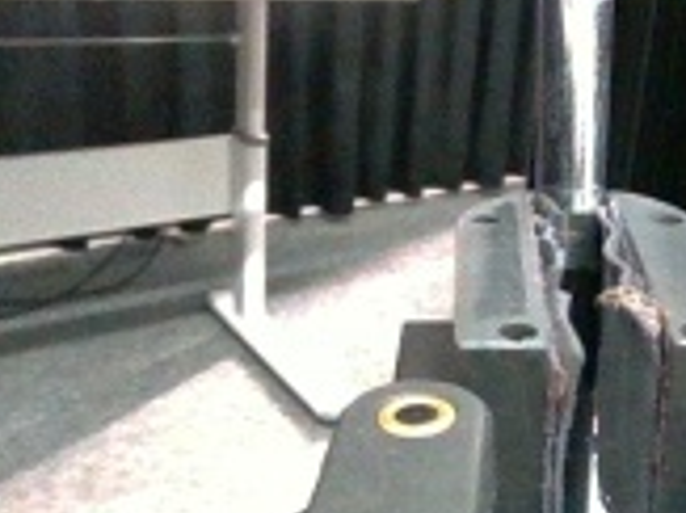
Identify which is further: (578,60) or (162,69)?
(162,69)

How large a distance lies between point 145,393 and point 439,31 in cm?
126.7

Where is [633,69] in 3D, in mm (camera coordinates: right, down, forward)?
(427, -276, 1292)

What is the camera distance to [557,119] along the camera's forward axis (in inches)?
3.71

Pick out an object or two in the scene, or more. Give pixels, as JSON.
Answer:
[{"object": "slim silver-handled makeup brush", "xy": [574, 10]}]

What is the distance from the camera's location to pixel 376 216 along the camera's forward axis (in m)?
2.461

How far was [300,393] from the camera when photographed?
1605 mm

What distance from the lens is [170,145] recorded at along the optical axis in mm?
1649

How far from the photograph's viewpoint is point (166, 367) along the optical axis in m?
1.725

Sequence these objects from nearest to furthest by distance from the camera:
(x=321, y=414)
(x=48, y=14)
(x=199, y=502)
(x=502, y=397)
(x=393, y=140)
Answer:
(x=502, y=397)
(x=199, y=502)
(x=321, y=414)
(x=48, y=14)
(x=393, y=140)

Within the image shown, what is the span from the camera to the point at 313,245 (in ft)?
7.433

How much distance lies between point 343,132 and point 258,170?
0.690 m

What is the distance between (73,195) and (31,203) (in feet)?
0.216

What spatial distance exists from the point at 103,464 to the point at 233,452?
0.193 m

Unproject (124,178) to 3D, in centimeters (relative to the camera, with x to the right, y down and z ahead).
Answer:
(-36.6, -13.4, 164.1)

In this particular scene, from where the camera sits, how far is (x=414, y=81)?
2.427 m

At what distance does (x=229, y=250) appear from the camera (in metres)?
2.220

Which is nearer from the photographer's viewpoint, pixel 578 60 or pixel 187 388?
pixel 578 60
